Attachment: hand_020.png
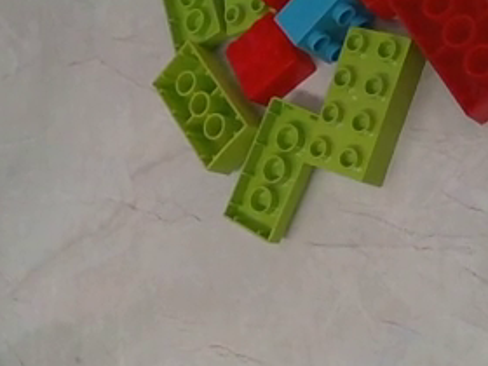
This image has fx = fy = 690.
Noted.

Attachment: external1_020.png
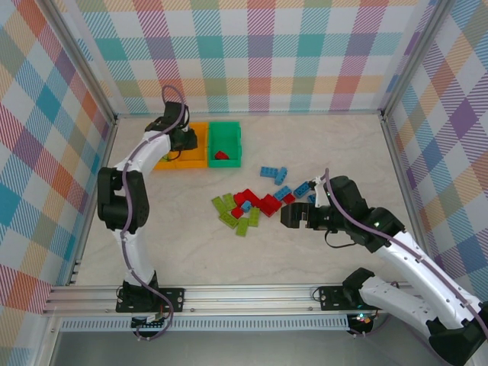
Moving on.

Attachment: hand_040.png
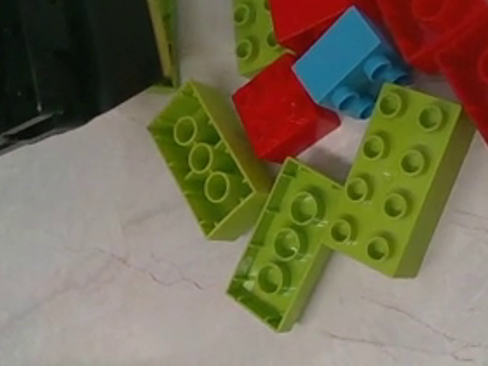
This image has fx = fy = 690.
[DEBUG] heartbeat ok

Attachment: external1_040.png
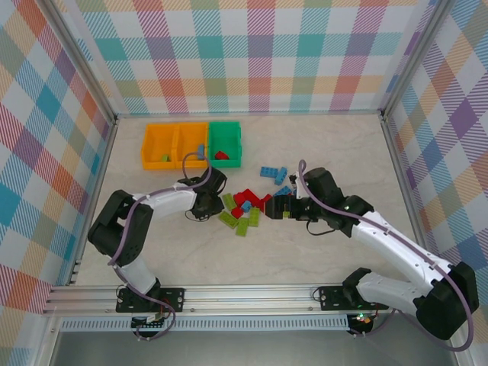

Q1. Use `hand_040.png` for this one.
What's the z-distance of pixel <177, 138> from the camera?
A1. 30 centimetres

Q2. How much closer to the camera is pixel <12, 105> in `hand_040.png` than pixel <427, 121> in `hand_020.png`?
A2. 4 centimetres

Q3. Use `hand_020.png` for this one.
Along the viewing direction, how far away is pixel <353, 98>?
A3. 30 centimetres

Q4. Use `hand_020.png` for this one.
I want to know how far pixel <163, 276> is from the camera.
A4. 37 centimetres

